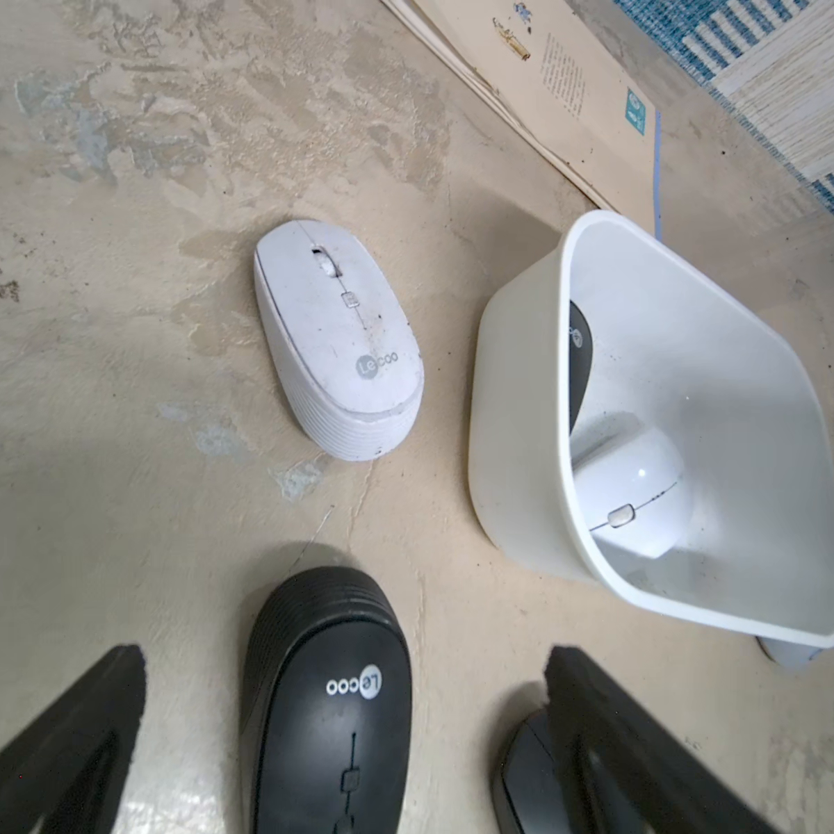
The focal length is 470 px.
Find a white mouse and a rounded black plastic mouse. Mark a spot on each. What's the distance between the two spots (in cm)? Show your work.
White mouse: pixel (634, 493), depth ≈ 24.3 cm
Rounded black plastic mouse: pixel (324, 751), depth ≈ 14.0 cm
Offset across the image ≈ 16.4 cm
Depth offset = 24.3 - 14.0 = 10.3 cm
Total distance = √(offset across the image² + depth offset²) = √(16.4² + 10.3²) = 19.4 cm
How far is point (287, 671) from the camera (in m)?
0.142
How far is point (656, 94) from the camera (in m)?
0.433
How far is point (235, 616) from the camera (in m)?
0.165
